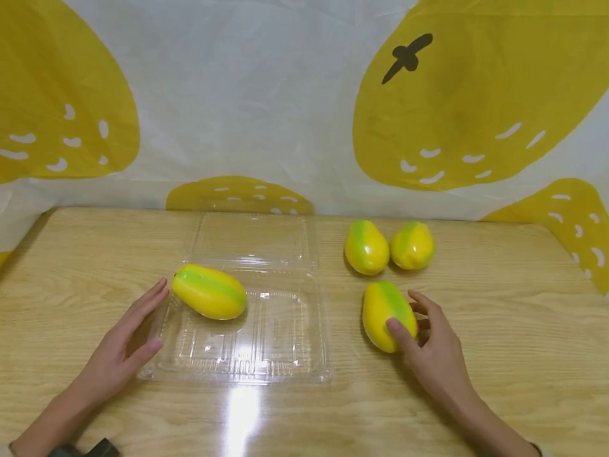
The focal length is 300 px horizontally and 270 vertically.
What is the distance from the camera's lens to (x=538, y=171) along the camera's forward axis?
51.8cm

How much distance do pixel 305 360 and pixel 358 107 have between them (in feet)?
1.259

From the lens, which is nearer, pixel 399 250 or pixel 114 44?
pixel 114 44

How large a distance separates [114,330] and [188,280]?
0.351 feet

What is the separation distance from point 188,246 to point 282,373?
0.276m

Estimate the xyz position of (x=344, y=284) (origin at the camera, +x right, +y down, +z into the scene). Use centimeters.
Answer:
(6.5, 10.1, 49.7)

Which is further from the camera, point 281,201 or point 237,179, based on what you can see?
point 281,201

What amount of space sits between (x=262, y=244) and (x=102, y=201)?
1.063 feet

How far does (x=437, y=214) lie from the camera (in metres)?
0.610

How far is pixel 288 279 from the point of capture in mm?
483

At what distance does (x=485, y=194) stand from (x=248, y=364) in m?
0.505

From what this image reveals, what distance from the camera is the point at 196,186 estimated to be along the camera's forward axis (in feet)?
1.759

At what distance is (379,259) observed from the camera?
1.592 feet

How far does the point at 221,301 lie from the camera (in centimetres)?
39.3

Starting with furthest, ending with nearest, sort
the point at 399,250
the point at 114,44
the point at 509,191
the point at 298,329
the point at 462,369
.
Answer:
the point at 509,191, the point at 399,250, the point at 298,329, the point at 462,369, the point at 114,44

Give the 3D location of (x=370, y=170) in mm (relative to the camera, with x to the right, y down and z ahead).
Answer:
(104, -102, 487)

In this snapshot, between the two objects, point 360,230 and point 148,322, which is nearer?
point 148,322

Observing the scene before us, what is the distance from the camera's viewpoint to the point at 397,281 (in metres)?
0.514

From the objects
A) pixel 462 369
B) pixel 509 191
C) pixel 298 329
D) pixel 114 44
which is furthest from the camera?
pixel 509 191

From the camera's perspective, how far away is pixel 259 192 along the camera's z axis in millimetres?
532

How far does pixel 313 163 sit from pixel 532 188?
1.268 feet

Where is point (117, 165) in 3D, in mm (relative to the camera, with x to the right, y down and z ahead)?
(-307, -115, 460)

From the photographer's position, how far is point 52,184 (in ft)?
1.572
